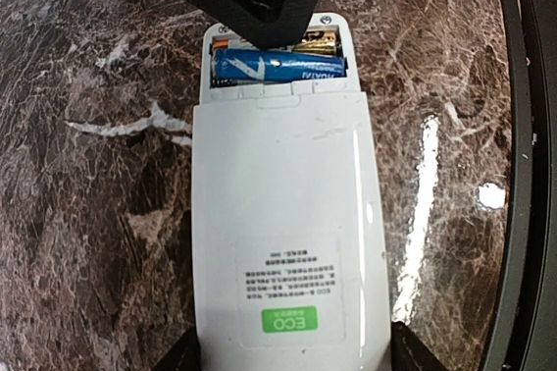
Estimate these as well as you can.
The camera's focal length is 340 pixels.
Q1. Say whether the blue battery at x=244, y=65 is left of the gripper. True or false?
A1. true

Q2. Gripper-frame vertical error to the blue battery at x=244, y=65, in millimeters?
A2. up 73

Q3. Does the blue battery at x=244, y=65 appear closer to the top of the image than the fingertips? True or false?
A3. true

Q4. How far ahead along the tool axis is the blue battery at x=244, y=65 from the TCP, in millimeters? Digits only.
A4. 45

